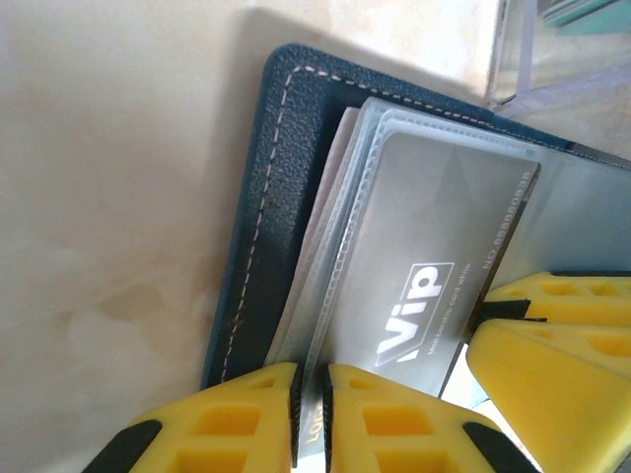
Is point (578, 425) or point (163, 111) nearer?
point (163, 111)

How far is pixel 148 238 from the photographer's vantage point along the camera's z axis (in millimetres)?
67

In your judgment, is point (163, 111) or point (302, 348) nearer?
point (163, 111)

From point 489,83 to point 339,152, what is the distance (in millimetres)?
52

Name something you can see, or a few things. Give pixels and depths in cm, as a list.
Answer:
- silvery-grey VIP credit card (434,256): 9.1 cm

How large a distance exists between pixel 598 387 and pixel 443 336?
0.118 ft

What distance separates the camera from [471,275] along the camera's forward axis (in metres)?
0.102

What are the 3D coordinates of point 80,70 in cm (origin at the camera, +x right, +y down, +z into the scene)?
(-3.2, -2.3, 5.3)

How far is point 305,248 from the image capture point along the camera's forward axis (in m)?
0.074

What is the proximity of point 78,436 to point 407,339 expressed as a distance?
7.5 cm

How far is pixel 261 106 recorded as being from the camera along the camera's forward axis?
0.063 meters

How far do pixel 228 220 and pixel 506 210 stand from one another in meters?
0.071

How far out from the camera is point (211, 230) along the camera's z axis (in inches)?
2.83

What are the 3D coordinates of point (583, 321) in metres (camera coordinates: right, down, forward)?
(0.079, 0.024, 0.110)

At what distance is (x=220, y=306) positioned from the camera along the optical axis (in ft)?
0.246

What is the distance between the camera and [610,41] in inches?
4.38

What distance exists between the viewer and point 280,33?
0.065 m
